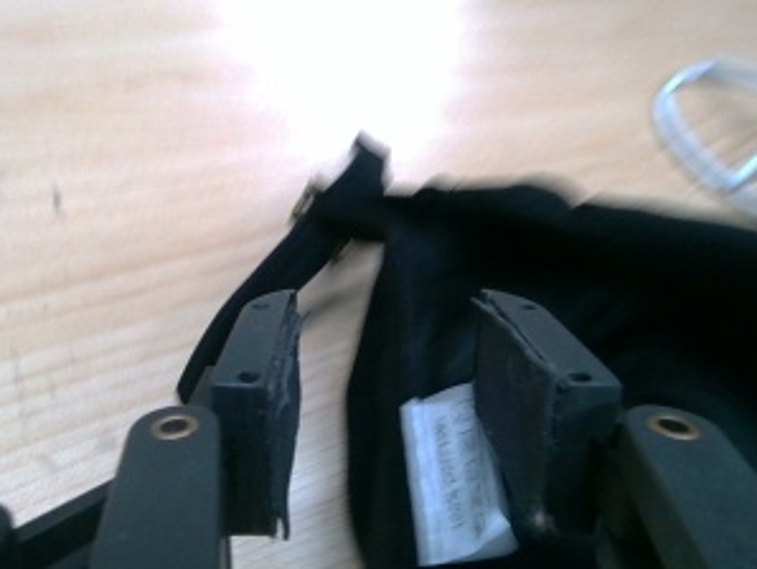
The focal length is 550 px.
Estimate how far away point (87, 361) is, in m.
0.174
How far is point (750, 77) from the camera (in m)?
0.347
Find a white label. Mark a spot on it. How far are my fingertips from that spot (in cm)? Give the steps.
Where the fingertips would meet: at (377, 341), depth ≈ 11.4 cm
White label: at (453, 473), depth ≈ 9.4 cm
Forward = object depth − fingertip depth = 9.4 − 11.4 = -2.0 cm
Right of the fingertips ≈ 1.1 cm
Down from the fingertips ≈ 2.1 cm
Distance = √(forward² + right² + down²) = √((-2.0)² + 1.1² + 2.1²) = 3.1 cm
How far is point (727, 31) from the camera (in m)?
0.379
